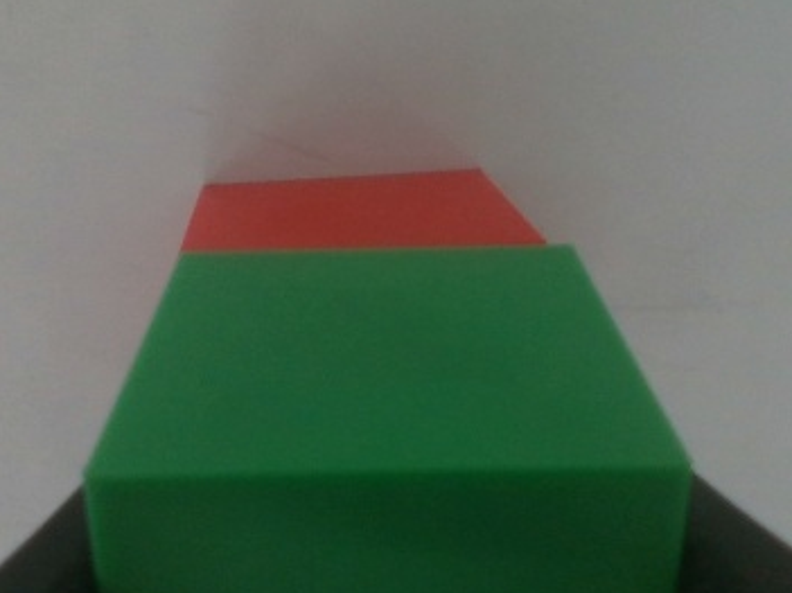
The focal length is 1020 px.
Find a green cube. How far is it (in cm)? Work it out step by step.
Pixel: (386, 481)
Edge pixels: (91, 461), (687, 461)
Span in pixels = 687 - 91 = 596 px
Actual span ~ 5.5 cm
Distance from the camera = focal length * actual span / span in pixels = 1020 * 5.5 / 596 = 9.4 cm
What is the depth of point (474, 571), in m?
0.09
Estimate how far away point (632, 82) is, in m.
0.18
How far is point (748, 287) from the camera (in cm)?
18.7
